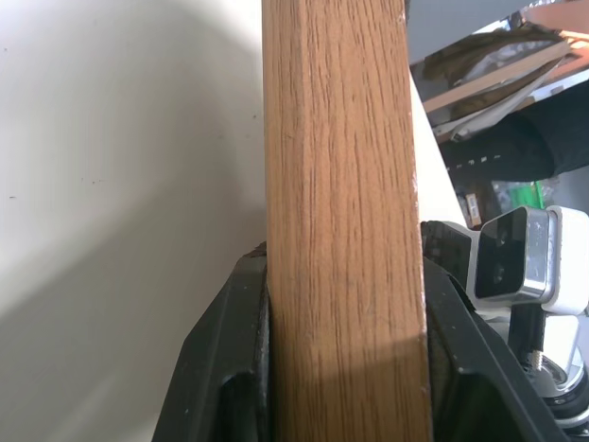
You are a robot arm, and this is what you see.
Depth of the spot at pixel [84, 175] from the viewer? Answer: 4.5 in.
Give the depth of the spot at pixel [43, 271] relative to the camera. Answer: 3.9 in.
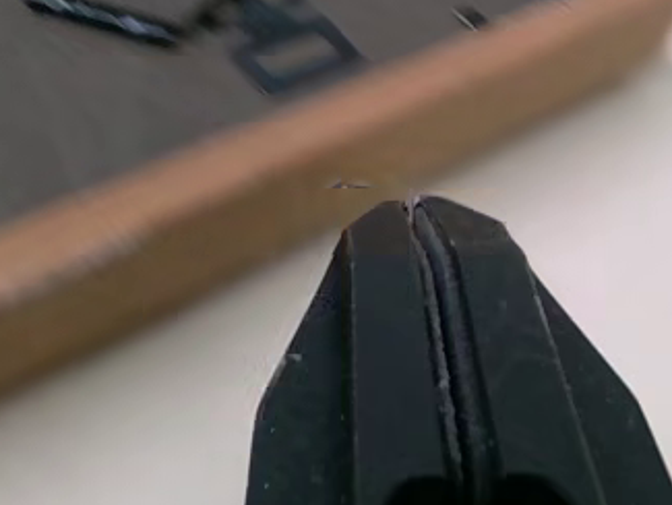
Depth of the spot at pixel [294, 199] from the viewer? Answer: 5.1 in.
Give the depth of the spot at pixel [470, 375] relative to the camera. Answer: 2.6 in.
